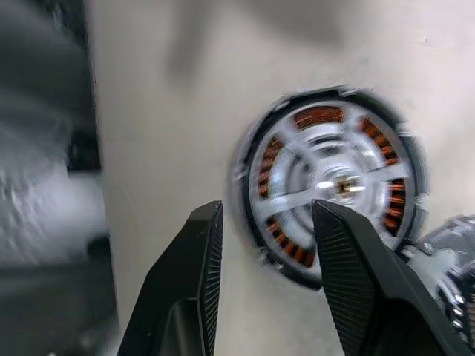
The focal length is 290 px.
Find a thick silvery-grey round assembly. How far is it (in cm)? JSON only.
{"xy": [375, 159], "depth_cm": 14.3}
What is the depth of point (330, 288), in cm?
8.2
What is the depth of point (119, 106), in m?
0.137
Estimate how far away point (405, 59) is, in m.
0.174
